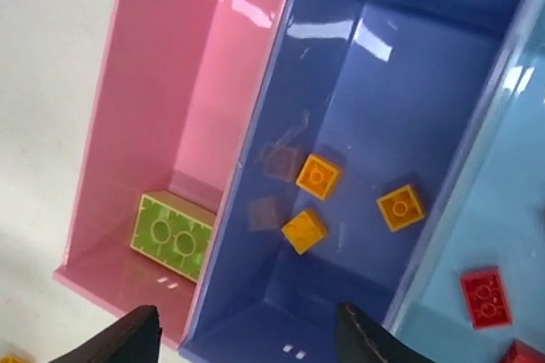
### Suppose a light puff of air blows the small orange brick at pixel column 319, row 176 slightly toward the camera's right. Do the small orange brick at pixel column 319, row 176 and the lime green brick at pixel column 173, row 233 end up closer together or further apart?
further apart

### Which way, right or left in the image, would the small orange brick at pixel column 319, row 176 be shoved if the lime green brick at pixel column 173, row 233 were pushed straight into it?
right

